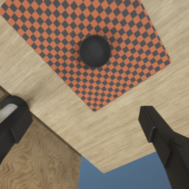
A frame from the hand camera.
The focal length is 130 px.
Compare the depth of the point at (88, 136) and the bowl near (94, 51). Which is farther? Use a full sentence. As for the point at (88, 136) and the bowl near (94, 51), the farther away is the point at (88, 136).
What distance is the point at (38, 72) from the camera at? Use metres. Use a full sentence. Seen from the camera, the point at (38, 72) lies at a depth of 0.414 metres.
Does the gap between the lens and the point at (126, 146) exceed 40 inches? Nope.
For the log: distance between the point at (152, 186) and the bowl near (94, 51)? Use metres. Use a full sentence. The real-world distance between the point at (152, 186) and the bowl near (94, 51) is approximately 2.516 metres.
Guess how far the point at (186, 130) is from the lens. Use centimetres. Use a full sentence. The camera is separated from the point at (186, 130) by 51.9 centimetres.
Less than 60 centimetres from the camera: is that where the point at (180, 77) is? Yep.
